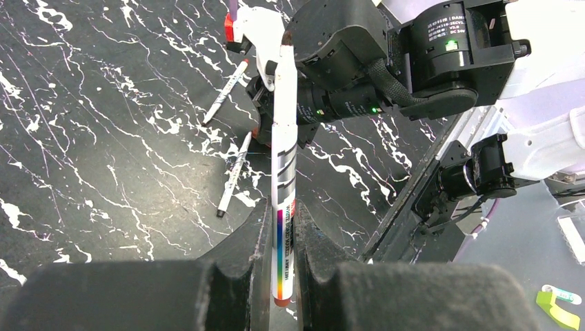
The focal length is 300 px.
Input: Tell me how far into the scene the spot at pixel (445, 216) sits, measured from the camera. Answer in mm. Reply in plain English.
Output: It's 512 mm away.
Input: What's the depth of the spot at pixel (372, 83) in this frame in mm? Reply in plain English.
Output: It's 248 mm away.
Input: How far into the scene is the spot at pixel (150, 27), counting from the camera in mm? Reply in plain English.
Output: Estimated at 425 mm.
